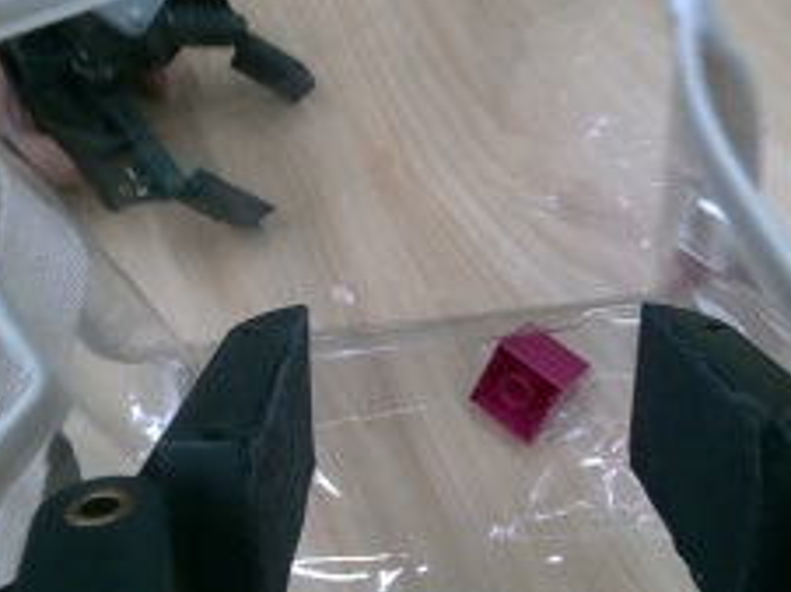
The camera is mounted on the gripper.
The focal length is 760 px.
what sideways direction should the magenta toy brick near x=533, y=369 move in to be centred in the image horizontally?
left
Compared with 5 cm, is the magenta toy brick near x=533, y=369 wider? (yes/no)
no
